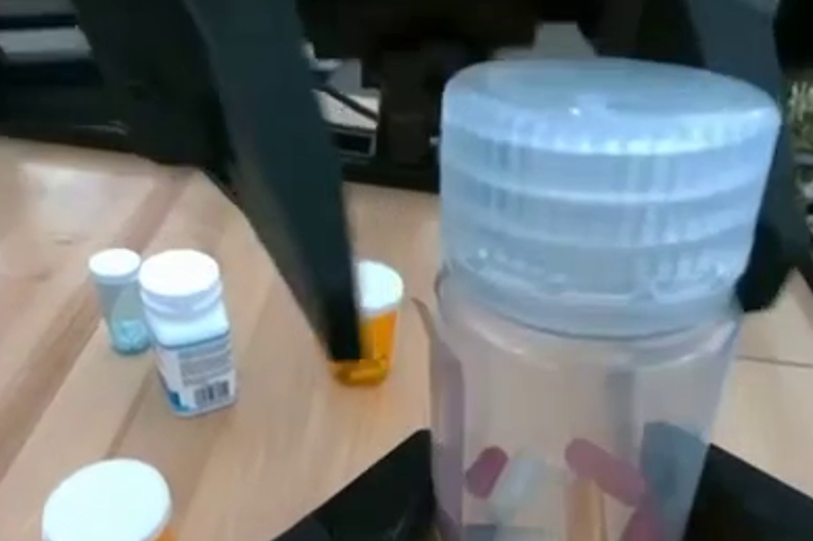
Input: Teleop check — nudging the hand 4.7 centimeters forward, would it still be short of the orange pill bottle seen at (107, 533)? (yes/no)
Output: Yes
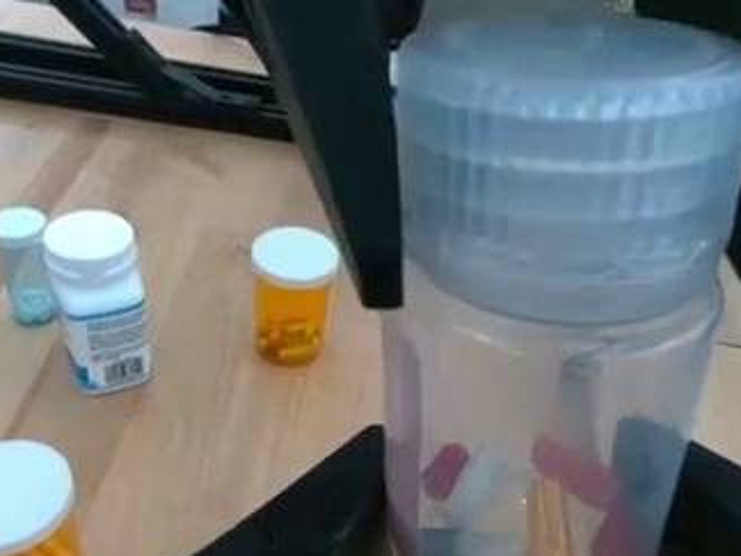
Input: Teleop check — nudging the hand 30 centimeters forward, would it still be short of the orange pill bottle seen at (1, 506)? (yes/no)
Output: No
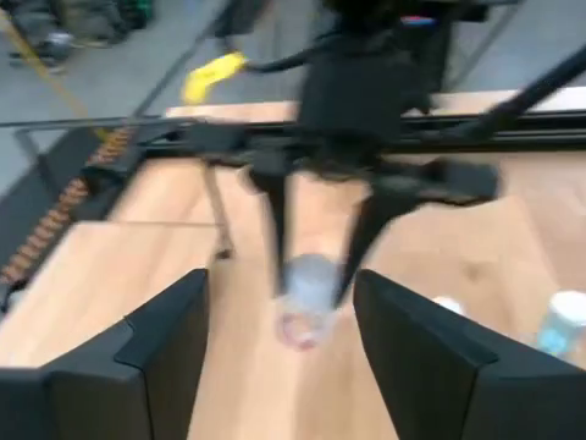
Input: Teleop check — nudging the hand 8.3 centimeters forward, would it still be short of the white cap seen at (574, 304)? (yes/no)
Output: Yes
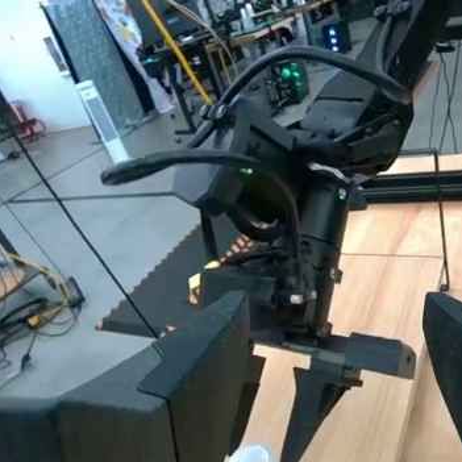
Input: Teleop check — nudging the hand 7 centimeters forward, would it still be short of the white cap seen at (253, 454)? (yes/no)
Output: Yes
